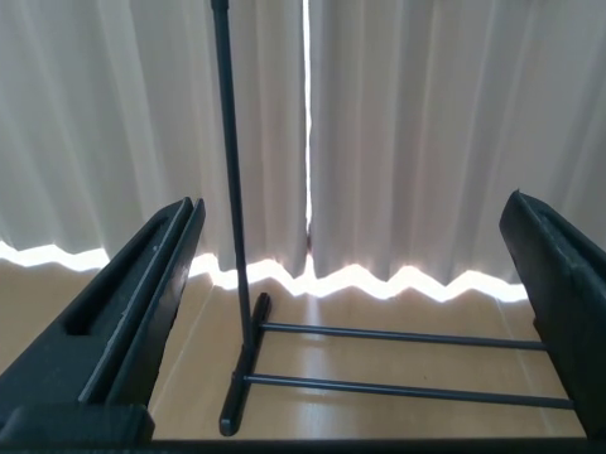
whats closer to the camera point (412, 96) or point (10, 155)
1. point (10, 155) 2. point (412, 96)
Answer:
2
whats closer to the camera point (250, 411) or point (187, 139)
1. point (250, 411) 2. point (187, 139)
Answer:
1
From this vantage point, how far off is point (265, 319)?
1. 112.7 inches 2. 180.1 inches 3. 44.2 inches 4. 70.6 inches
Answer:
3
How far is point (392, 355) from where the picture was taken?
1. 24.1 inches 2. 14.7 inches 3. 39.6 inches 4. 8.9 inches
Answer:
3
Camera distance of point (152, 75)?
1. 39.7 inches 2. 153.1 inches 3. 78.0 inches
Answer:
1
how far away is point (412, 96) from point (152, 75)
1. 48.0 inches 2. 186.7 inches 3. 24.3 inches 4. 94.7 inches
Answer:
3
